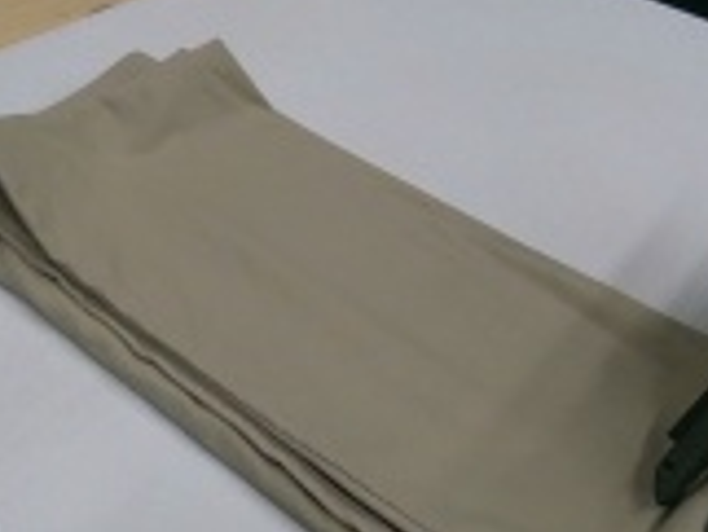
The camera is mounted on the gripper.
Operator: The point at [314, 468] or the point at [204, 112], which one's closer?
Robot: The point at [314, 468].
Operator: What is the Euclidean distance between the point at [125, 529] and the point at [37, 463]? Give it in cm.
Robot: Approximately 3.8 centimeters.
Operator: I'm trying to tell which is farther from the camera, the point at [90, 222] or the point at [125, 529].
Robot: The point at [90, 222].
Operator: Between the point at [107, 129] and the point at [169, 485], what's closest to the camera?
Robot: The point at [169, 485].
